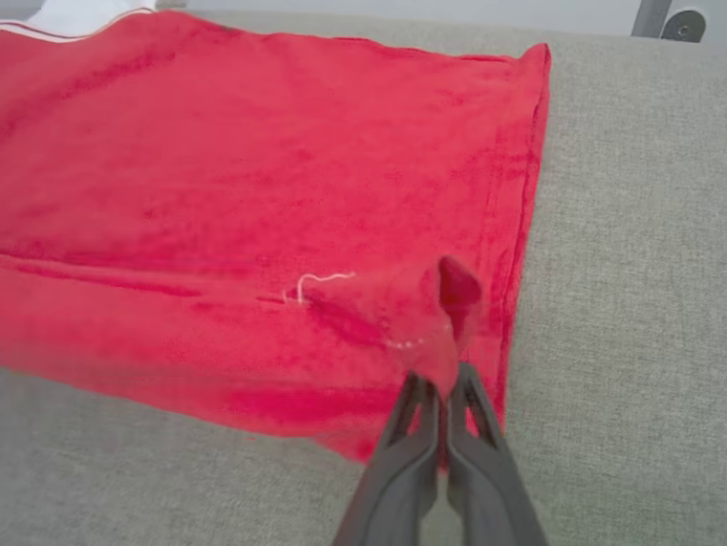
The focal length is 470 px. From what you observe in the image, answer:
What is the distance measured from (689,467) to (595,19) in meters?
0.49

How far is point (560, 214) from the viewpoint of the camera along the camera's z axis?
0.746 ft

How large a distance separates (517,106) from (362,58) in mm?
108

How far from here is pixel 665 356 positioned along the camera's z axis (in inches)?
7.16

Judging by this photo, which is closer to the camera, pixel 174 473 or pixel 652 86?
pixel 174 473

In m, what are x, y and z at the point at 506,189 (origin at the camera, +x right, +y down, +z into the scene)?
(0.073, -0.043, 0.234)

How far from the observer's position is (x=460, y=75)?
0.954ft

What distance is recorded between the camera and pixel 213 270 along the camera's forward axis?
0.22 meters

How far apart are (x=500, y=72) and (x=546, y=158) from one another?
0.244 ft

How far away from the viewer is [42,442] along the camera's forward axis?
21.3cm

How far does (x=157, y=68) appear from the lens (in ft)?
1.07

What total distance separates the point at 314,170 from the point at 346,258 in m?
0.07

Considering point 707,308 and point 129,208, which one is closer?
point 707,308

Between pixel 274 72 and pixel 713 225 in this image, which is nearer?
pixel 713 225

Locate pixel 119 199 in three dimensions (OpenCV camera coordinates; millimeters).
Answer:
(-121, -37, 258)

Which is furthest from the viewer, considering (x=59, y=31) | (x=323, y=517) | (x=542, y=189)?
(x=59, y=31)

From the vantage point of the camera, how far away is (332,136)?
0.27m

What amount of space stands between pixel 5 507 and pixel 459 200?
0.771 ft

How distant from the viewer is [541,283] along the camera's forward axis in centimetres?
20.9

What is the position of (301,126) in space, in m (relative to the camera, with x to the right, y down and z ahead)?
(-0.035, -0.083, 0.281)

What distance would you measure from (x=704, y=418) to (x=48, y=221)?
31.3 cm

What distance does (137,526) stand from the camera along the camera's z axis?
0.19 meters

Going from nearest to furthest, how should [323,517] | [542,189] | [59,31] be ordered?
[323,517], [542,189], [59,31]
